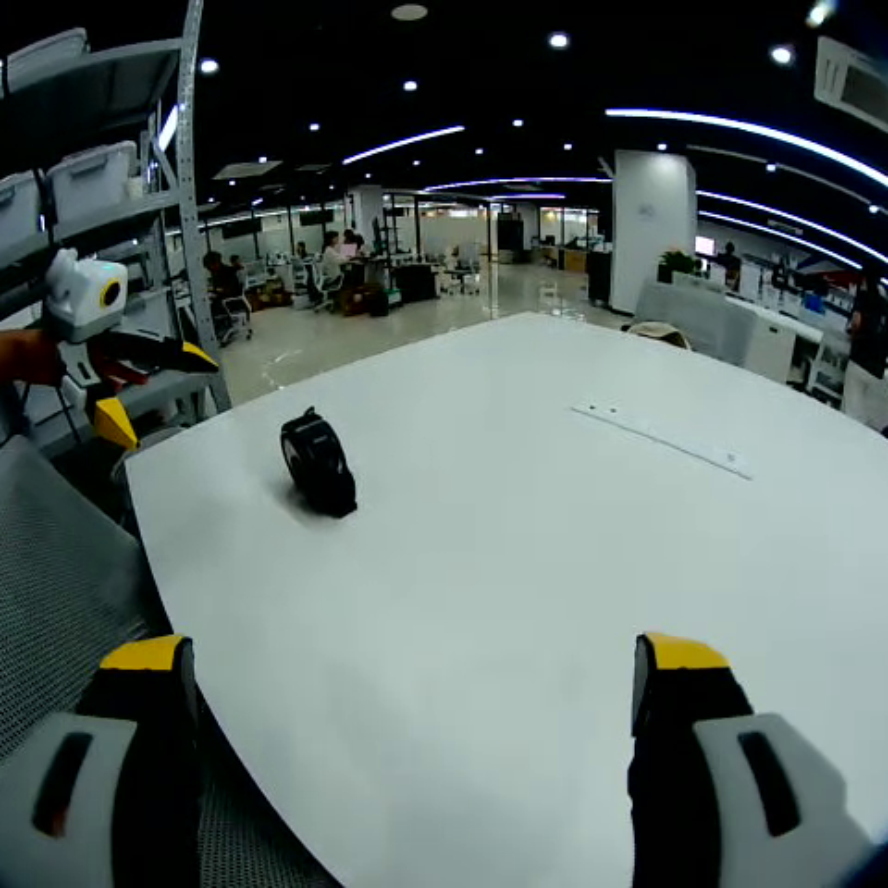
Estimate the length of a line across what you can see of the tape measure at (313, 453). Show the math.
Real size ~ 10.9 cm
Opposite edges: (298, 416), (339, 517)
Size in the image = sqrt((339 - 298)**2 + (517 - 416)**2) = 109 px
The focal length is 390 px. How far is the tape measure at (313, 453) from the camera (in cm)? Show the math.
Distance = focal length * real size / size in the image = 390 * 10.9 / 109 = 39.0 cm
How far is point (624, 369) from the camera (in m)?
0.714
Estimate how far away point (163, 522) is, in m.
0.381
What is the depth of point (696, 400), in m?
0.582
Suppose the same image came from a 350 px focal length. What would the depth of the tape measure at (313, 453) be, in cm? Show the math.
Distance = focal length * real size / size in the image = 350 * 10.9 / 109 = 35.0 cm
